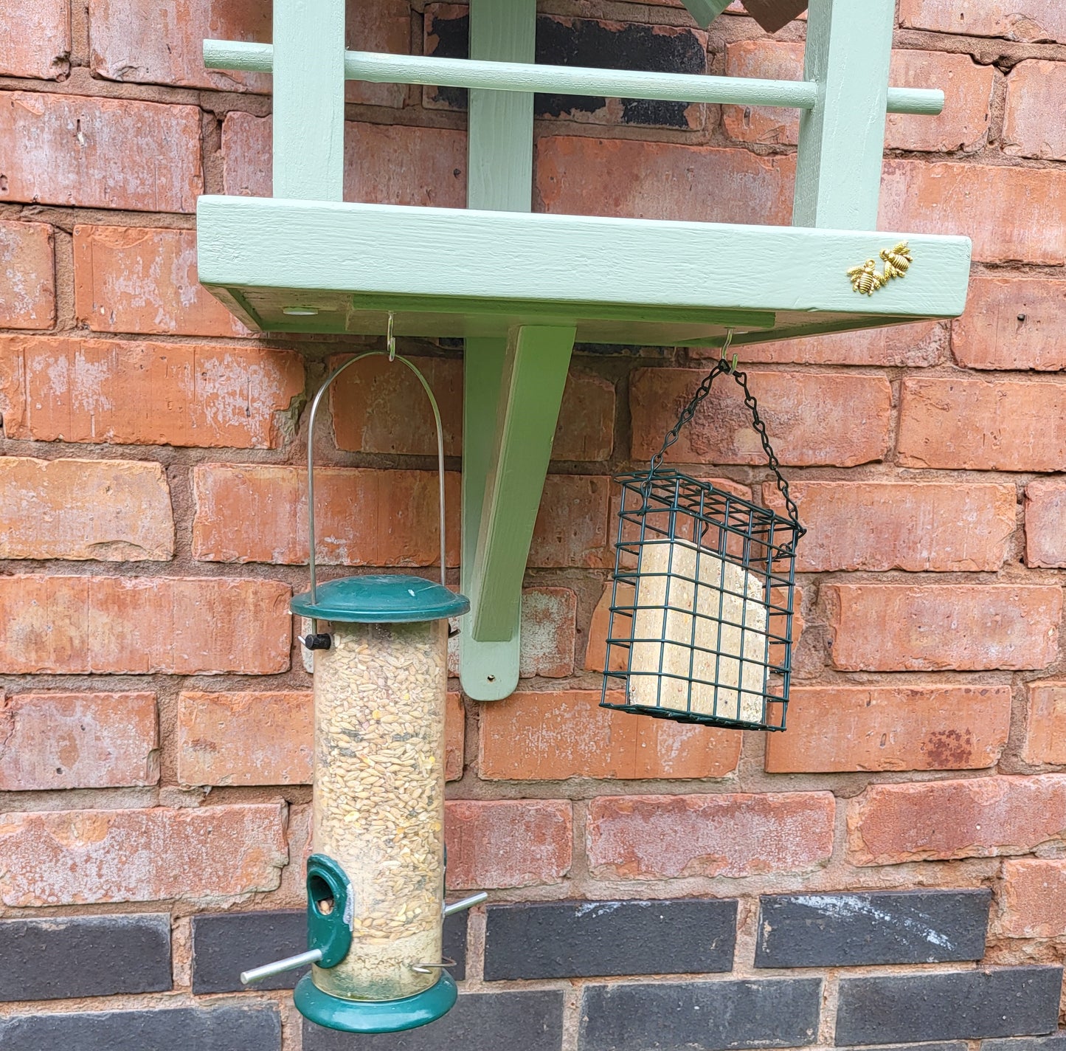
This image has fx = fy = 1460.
How far back from the lens is the transparent feeder tube @ [383, 799] (m)? Answer: 0.950
The light green wooden slat @ [565, 260] or the dark grey brick @ [274, 943] bigger? Answer: light green wooden slat
What size is the green feeder lid @ [381, 601] along its longest edge (m)? Answer: 0.111
How long is the brick @ [265, 737] please (m)? Answer: 0.213
Determine whether the transparent feeder tube @ [383, 799] is narrower than 0.05m. Answer: No
Tell me how long the transparent feeder tube @ [383, 799] is, end to end. Use m. Answer: 0.243
